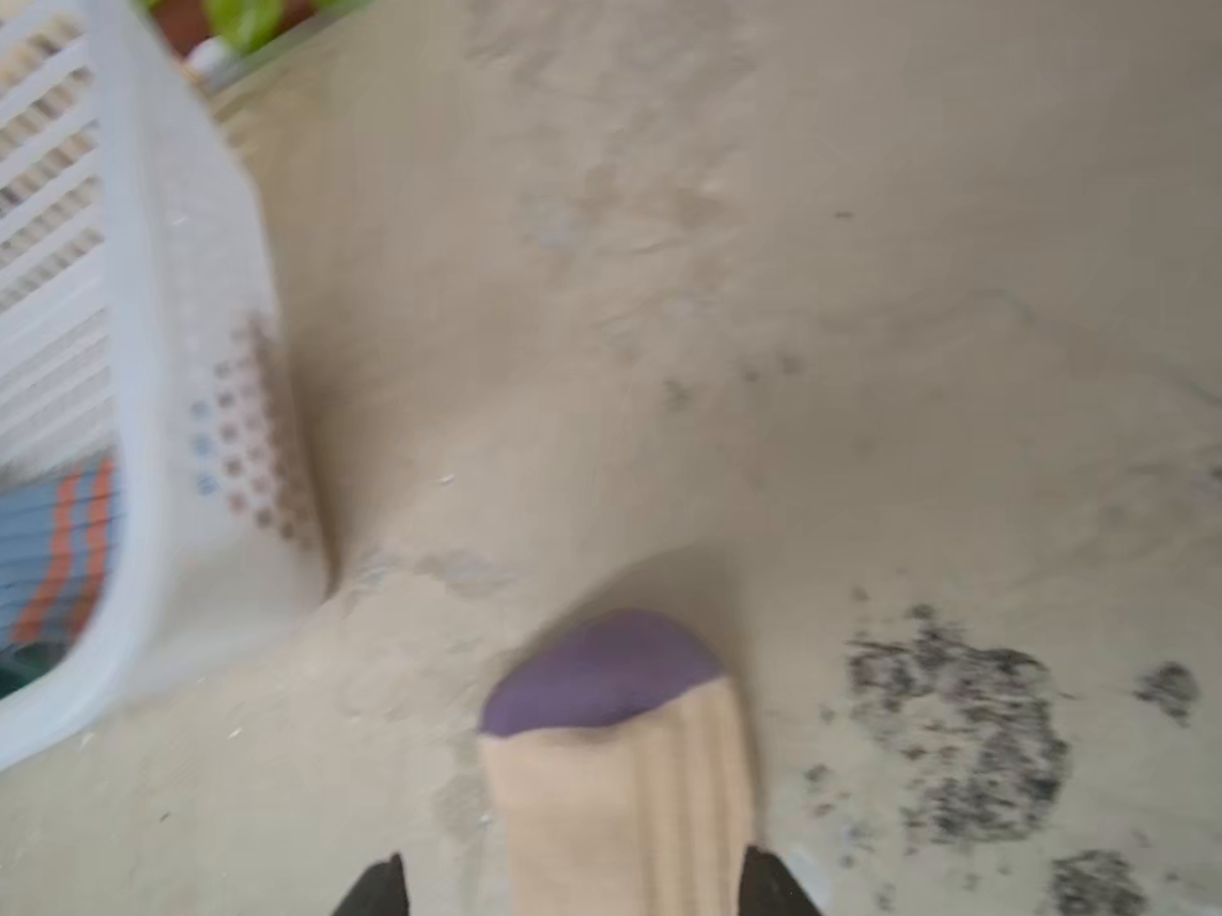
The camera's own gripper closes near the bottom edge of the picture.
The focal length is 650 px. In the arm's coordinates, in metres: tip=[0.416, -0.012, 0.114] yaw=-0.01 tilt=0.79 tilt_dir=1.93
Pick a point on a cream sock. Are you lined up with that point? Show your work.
Cream sock: pixel (632, 853)
Spot straight below the gripper: (691, 809)
Gap right in the image ~ -0.018 m
Gap up in the image ~ -0.011 m
Image right, in the arm's axes = (cos(yaw), sin(yaw)) = (cos(-0.01), sin(-0.01)) = (1.000, -0.010)
Image up, in the arm's axes = (-sin(yaw), cos(yaw)) = (0.010, 1.000)
Move = gap right * image right + gap up * image up = -0.018 * (1.000, -0.010) + (-0.011) * (0.010, 1.000) = (-0.018, -0.011) m
New position = tip + move = (0.416, -0.012) + (-0.018, -0.011) = (0.398, -0.023) m
Distance to move = sqrt((-0.018)**2 + (-0.011)**2) = 0.021 m
Lined up (within 0.02 m)? 0.021 >= 0.02, so no
